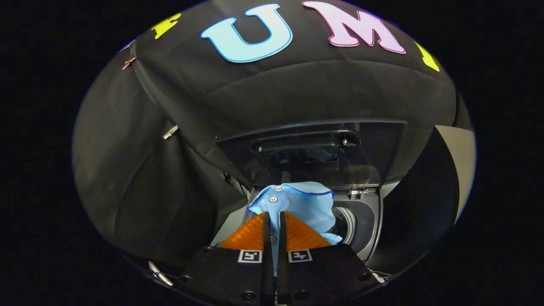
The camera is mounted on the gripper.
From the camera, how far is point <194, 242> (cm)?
Around 75.9 centimeters
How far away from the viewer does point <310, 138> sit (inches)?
Around 8.5 inches
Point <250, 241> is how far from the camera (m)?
Around 0.087 meters
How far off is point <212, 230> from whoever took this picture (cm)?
Around 103.1 centimeters
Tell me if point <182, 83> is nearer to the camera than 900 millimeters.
Yep
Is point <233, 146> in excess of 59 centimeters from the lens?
Nope
